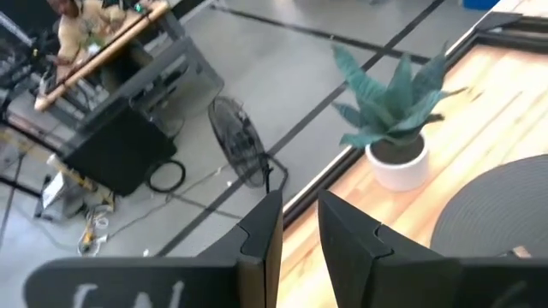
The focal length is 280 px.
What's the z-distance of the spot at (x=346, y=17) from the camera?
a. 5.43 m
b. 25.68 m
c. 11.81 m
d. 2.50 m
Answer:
d. 2.50 m
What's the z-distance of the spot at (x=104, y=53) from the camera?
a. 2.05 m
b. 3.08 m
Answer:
a. 2.05 m
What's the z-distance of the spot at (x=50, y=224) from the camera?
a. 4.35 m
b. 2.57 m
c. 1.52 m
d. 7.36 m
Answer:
b. 2.57 m
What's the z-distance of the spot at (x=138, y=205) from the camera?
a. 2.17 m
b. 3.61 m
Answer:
a. 2.17 m
